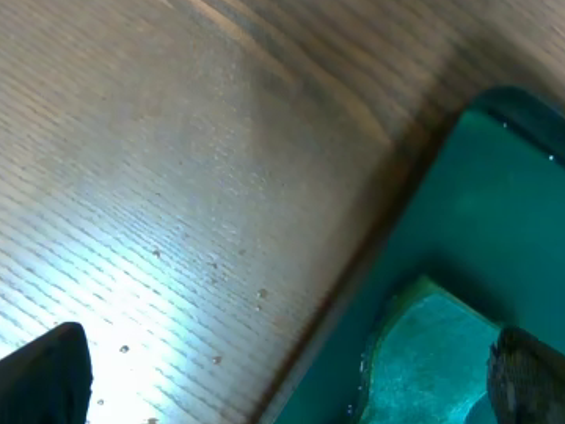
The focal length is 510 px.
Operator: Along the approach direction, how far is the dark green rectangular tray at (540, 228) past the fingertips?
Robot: 6.7 in.
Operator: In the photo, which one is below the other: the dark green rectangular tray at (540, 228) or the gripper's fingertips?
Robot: The gripper's fingertips.
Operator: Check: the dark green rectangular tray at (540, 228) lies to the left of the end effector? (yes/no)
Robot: No.
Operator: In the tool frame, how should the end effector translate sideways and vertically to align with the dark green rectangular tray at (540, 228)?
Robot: Right by 5.5 in, down by 3.2 in.
